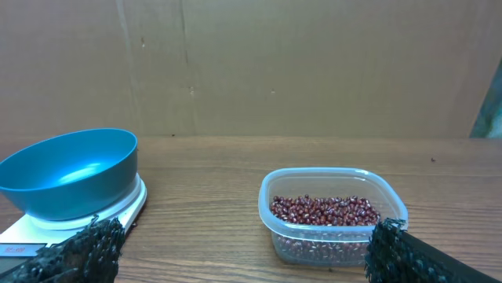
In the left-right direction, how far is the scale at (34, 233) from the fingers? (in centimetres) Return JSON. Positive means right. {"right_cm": -27.5}
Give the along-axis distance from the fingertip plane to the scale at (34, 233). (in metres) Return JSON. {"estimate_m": 0.170}
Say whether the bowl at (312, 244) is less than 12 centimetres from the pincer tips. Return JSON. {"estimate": false}
